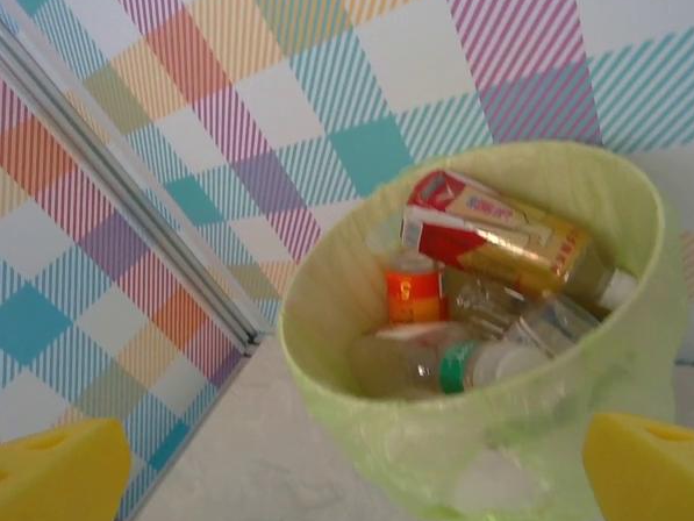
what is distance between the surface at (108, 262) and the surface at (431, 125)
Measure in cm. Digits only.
57.9

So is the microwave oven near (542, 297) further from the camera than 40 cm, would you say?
Can't see any microwave oven

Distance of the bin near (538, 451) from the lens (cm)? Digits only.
23.2

